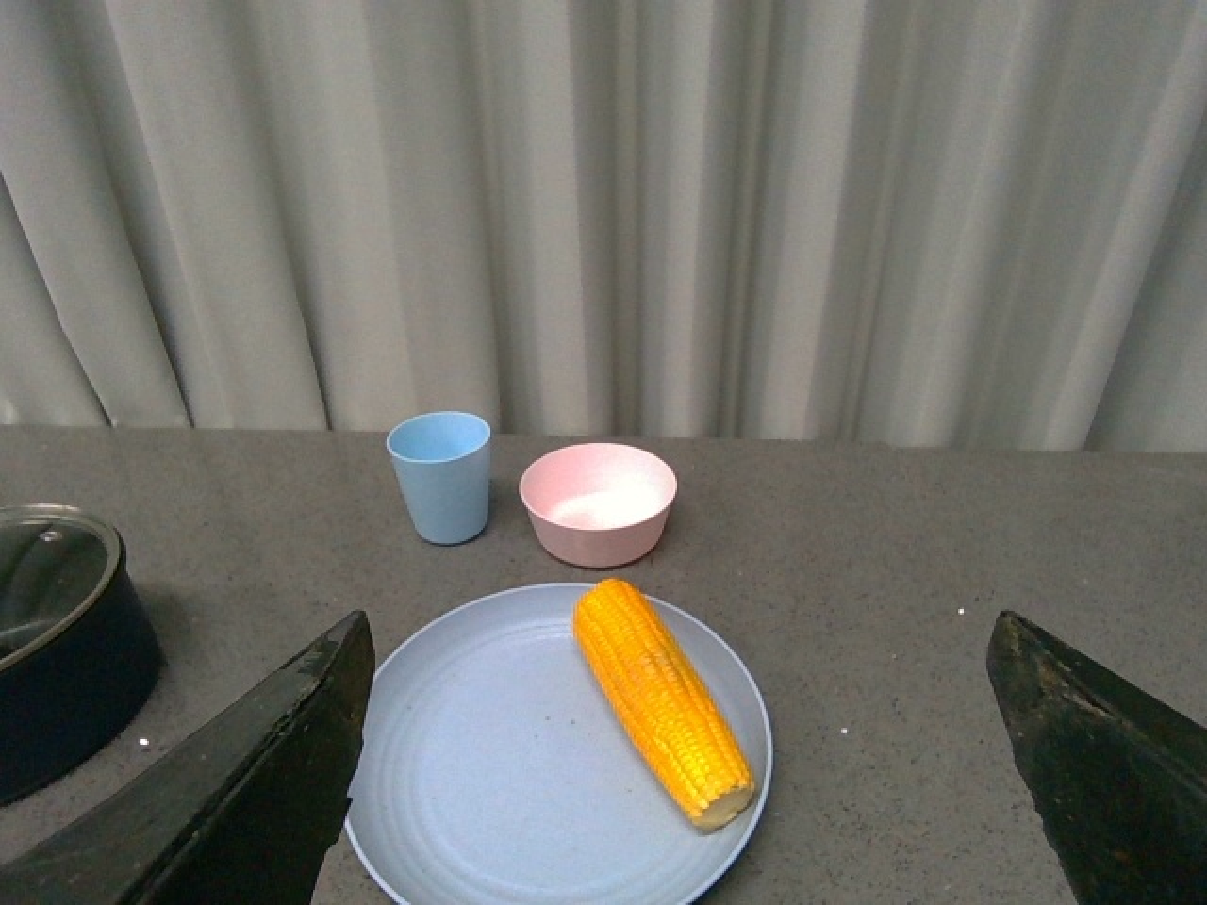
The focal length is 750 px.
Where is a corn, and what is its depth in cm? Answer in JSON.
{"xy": [661, 698], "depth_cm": 38.9}
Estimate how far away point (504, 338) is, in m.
0.718
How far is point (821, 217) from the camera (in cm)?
62.7
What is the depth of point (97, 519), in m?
0.468
